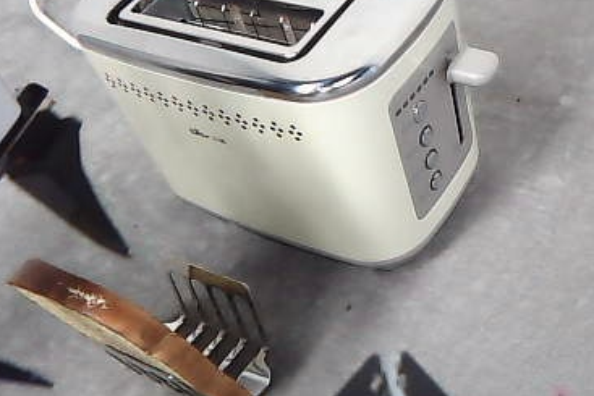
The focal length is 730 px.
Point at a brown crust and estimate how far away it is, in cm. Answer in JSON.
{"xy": [73, 298], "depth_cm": 36.3}
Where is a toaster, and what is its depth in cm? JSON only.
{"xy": [288, 65], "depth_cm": 40.1}
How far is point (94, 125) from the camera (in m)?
0.703
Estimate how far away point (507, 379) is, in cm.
45.3
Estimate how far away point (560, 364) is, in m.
0.452
